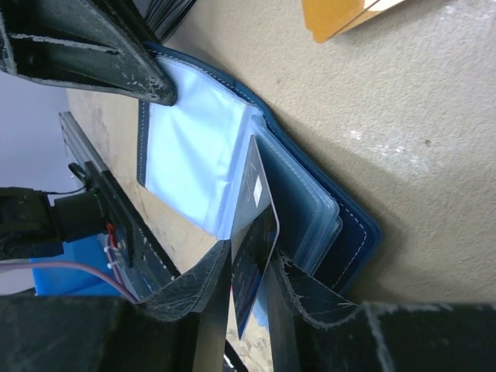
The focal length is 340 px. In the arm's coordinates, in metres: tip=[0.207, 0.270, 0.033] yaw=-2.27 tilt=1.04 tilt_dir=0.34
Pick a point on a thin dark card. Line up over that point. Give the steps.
Thin dark card: pixel (254, 236)
Where the gripper would land: (291, 234)
Gap right in the picture ≈ 0.016 m (measured parallel to the ground, though from here the point appears left of the landing spot)
Gap up in the picture ≈ 0.016 m
Picture right, in the arm's axes = (cos(yaw), sin(yaw)) = (cos(-2.27), sin(-2.27)) = (-0.644, -0.765)
Picture up, in the arm's axes = (-sin(yaw), cos(yaw)) = (0.765, -0.644)
Move = gap right · picture right + gap up · picture up = 0.016 · (-0.644, -0.765) + 0.016 · (0.765, -0.644) = (0.002, -0.023) m
New position = tip + move = (0.207, 0.270) + (0.002, -0.023) = (0.209, 0.247) m
Length of the move = √(0.002² + (-0.023)²) = 0.023 m
Lined up to begin with (within 0.02 m)? 0.023 ≥ 0.02, so no
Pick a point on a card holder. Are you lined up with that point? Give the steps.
Card holder: pixel (192, 132)
Where the gripper would land: (291, 234)
Gap right in the picture ≈ -0.065 m
Gap up in the picture ≈ 0.041 m
Picture right, in the arm's axes = (cos(yaw), sin(yaw)) = (cos(-2.27), sin(-2.27)) = (-0.644, -0.765)
Picture up, in the arm's axes = (-sin(yaw), cos(yaw)) = (0.765, -0.644)
Move = gap right · picture right + gap up · picture up = -0.065 · (-0.644, -0.765) + 0.041 · (0.765, -0.644) = (0.073, 0.023) m
New position = tip + move = (0.207, 0.270) + (0.073, 0.023) = (0.280, 0.293) m
Length of the move = √(0.073² + 0.023²) = 0.077 m
Lined up (within 0.02 m)? 0.077 ≥ 0.02, so no
